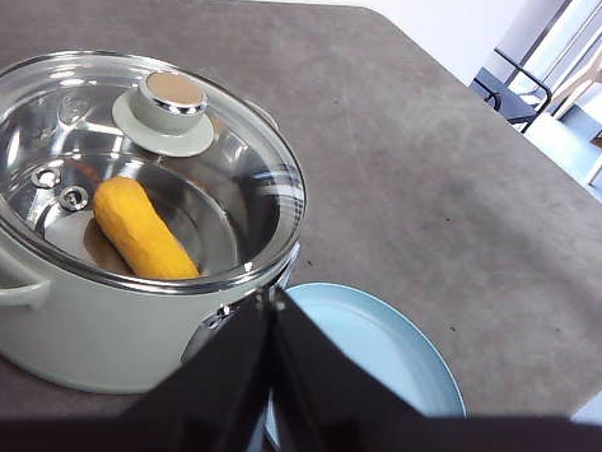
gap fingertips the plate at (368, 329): 44 centimetres.
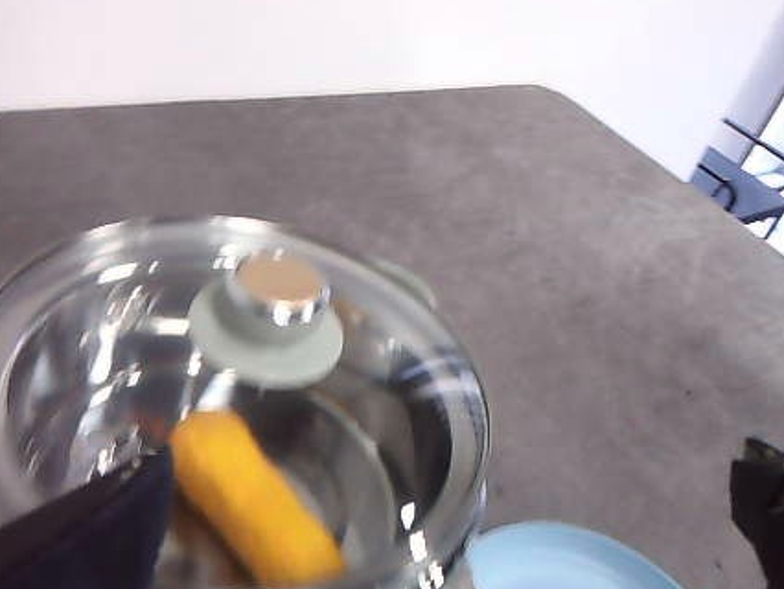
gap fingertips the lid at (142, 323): 35 centimetres.
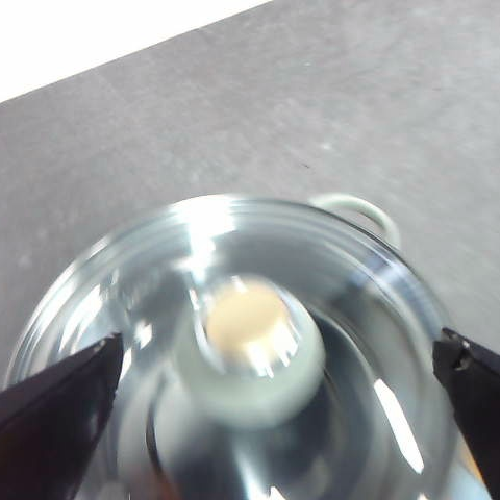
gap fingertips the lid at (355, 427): 20 centimetres.
